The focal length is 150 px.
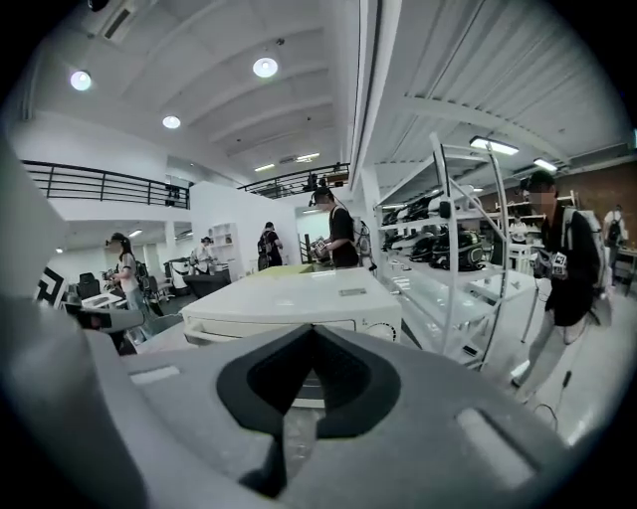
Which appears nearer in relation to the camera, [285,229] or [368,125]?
[368,125]

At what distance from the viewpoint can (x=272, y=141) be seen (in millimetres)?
5259

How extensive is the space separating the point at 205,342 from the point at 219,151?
7545mm

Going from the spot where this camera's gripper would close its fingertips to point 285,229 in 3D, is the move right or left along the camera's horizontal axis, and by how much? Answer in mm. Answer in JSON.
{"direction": "left", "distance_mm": 780}

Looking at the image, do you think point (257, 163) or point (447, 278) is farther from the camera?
point (257, 163)

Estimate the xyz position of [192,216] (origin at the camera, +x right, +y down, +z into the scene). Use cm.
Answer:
(-394.9, -109.5, 400.5)

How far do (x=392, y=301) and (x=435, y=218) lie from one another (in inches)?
39.95

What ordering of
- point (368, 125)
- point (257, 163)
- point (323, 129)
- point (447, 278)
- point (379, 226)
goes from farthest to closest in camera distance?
point (257, 163)
point (323, 129)
point (379, 226)
point (368, 125)
point (447, 278)

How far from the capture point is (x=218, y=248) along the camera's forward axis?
3.98 meters

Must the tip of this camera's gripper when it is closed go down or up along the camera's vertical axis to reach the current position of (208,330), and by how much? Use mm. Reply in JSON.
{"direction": "down", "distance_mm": 98}

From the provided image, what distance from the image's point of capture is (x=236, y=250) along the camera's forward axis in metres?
3.95

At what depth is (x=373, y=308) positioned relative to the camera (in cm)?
19.0

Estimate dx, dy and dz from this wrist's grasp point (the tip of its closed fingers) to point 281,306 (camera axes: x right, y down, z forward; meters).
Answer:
(-0.047, 0.038, 0.123)

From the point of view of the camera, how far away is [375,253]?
2.70 metres

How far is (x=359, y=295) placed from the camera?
235 millimetres

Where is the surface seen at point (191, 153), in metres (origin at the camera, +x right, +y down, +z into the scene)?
(-4.385, -3.441, 3.875)

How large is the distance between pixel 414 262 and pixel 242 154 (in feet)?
24.26

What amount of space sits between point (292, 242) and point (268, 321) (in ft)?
12.30

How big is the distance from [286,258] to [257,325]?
3787 millimetres

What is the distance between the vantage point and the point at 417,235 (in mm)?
1567

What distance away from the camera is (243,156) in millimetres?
5757

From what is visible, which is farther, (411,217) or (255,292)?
(411,217)

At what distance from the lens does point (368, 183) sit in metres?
2.61

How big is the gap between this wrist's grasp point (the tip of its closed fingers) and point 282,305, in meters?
0.14

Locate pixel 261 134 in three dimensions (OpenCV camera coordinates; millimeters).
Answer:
(-2062, -4453, 4762)

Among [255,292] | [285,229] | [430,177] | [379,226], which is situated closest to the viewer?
[255,292]

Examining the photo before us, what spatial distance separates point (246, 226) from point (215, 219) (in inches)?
42.44
